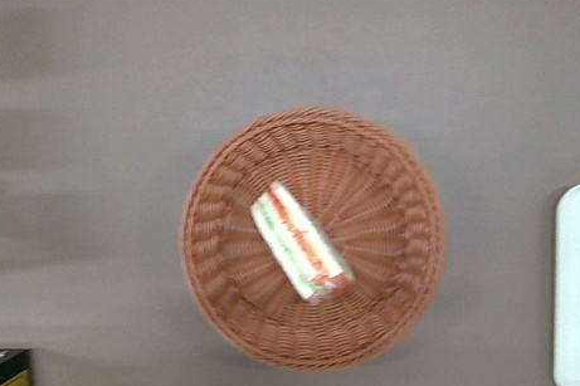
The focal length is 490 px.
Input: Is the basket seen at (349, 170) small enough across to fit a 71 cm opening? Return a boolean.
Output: True
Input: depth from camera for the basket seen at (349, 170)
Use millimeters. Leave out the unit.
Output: 571
